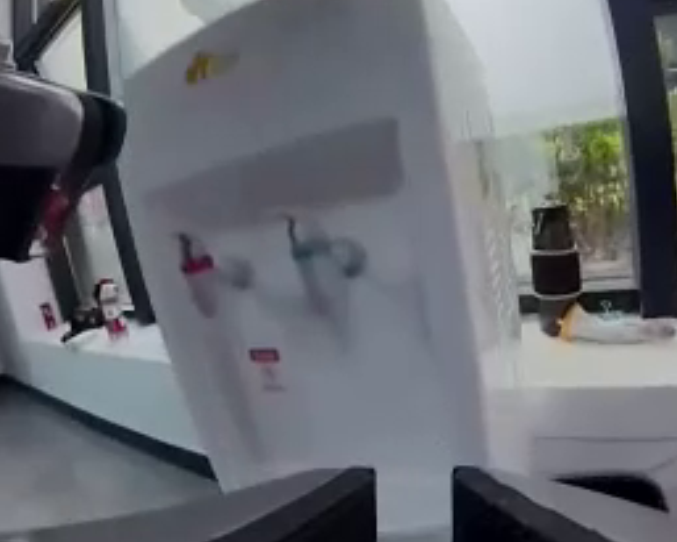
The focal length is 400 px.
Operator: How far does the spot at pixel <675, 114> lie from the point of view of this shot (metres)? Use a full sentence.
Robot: The range from the camera to the spot at pixel <675, 114> is 0.615 metres.
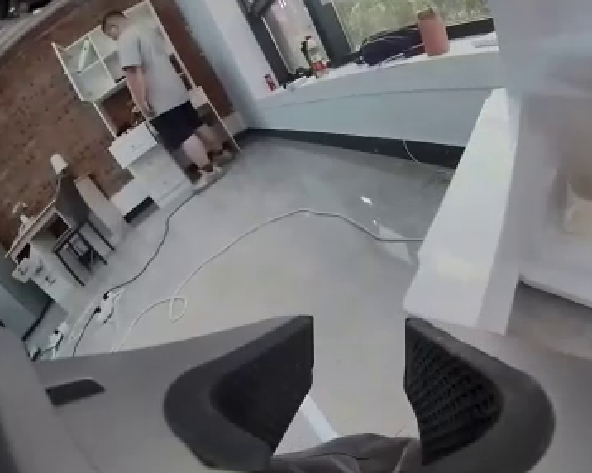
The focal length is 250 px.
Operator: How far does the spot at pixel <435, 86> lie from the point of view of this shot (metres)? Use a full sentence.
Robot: The range from the camera to the spot at pixel <435, 86> is 0.545 metres.
